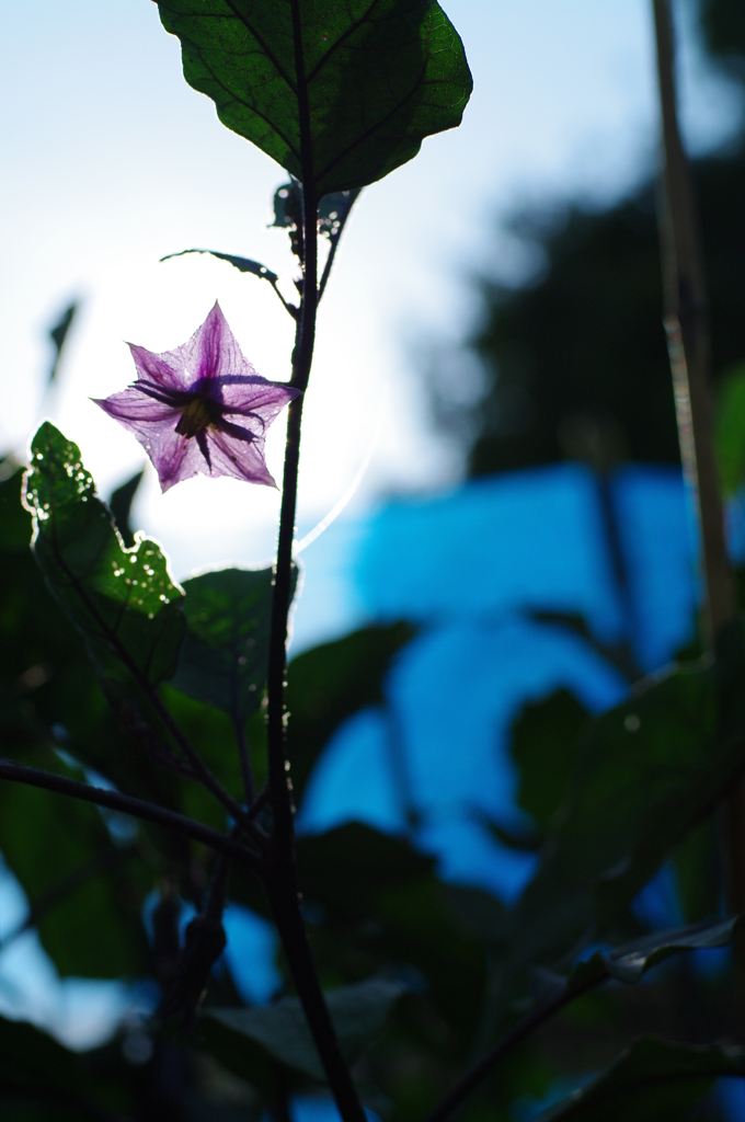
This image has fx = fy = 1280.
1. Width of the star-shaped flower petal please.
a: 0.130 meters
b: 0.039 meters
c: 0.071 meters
b
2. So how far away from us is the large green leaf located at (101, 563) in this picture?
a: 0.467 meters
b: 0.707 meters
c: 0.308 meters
c
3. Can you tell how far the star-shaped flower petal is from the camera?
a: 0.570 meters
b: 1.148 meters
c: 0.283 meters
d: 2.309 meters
c
